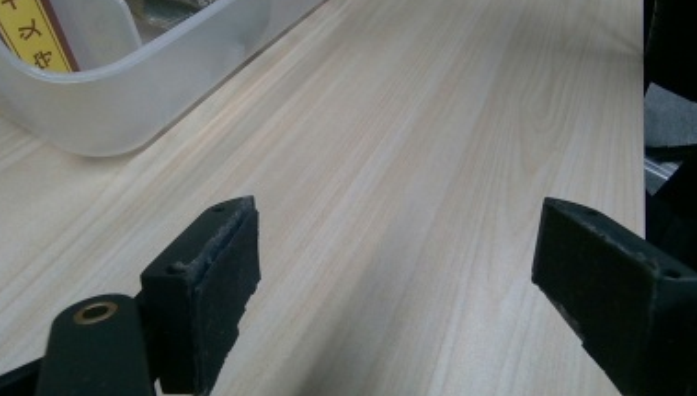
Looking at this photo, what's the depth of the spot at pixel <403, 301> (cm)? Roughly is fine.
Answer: The camera is 16 cm from the spot at pixel <403, 301>.
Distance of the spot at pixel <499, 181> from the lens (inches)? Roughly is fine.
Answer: It's 8 in away.
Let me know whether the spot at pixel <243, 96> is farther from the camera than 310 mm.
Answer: nope
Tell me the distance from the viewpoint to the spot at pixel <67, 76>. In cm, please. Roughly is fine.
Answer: It's 12 cm away.
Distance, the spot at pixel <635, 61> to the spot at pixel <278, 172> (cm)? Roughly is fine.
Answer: That's roughly 30 cm.
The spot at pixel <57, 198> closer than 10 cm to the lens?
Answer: nope
